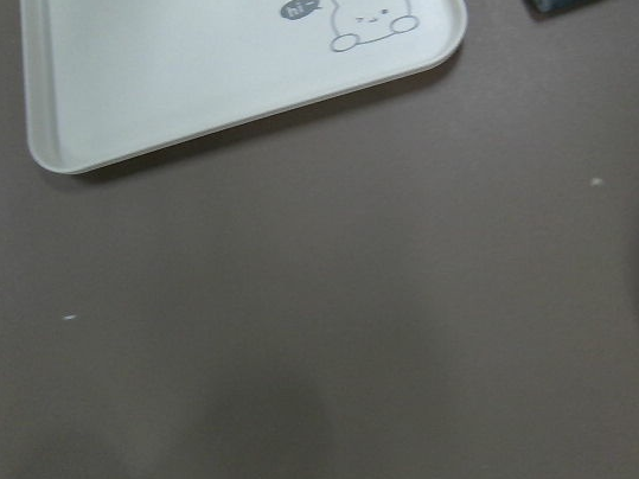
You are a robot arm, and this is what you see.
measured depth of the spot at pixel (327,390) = 32.0 centimeters
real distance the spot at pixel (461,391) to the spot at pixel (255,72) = 24.6 centimeters
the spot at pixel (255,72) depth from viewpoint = 37.7 centimeters
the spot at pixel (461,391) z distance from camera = 30.5 centimeters
